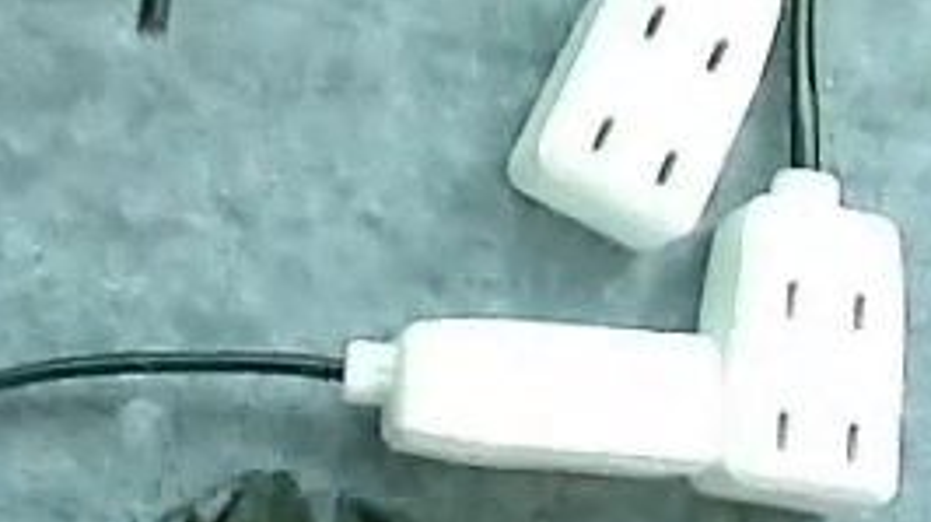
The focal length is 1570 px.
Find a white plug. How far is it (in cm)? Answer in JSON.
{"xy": [638, 113], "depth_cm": 25.6}
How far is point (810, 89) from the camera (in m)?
0.279
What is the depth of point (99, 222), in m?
0.253
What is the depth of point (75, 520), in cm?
24.4
